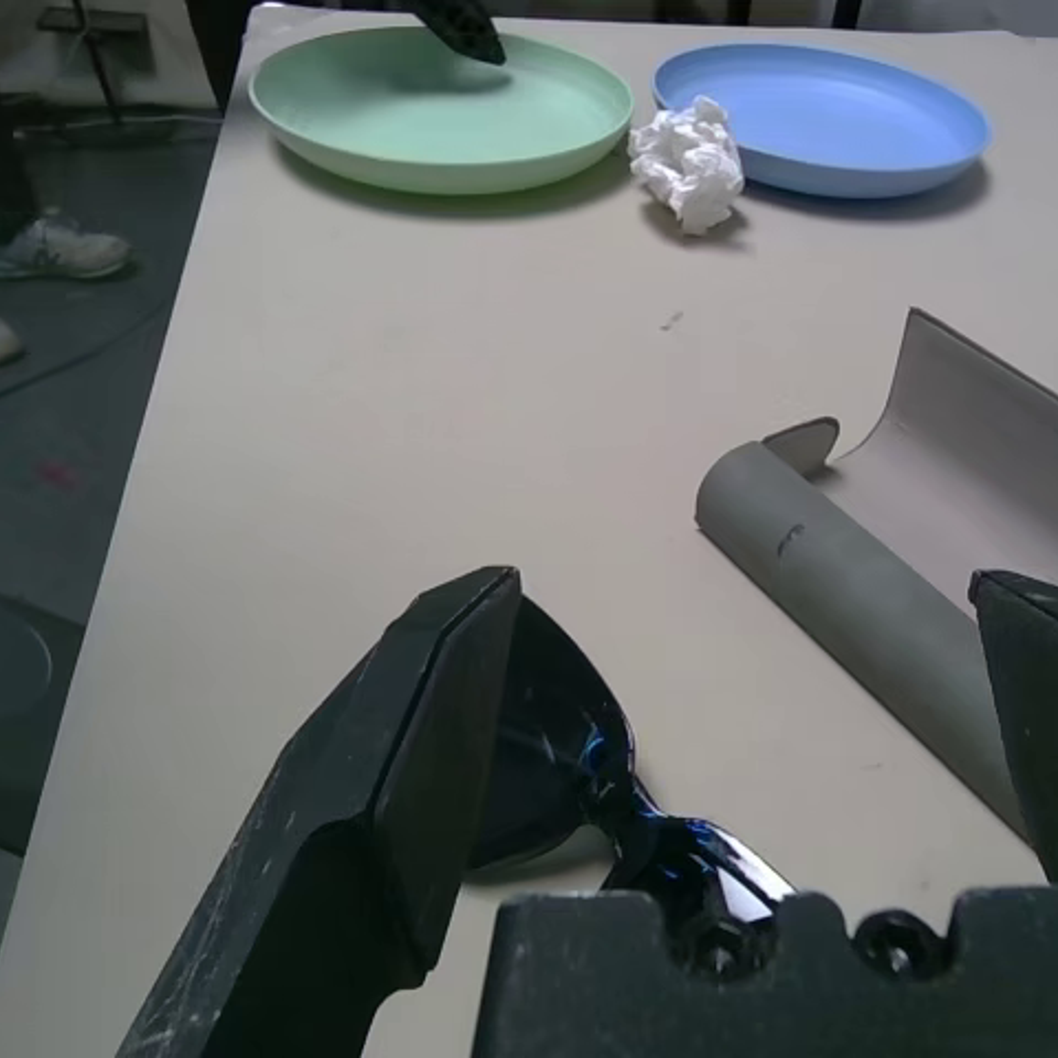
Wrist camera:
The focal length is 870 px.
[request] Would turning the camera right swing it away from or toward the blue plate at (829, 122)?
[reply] toward
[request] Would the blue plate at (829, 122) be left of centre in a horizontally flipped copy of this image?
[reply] yes
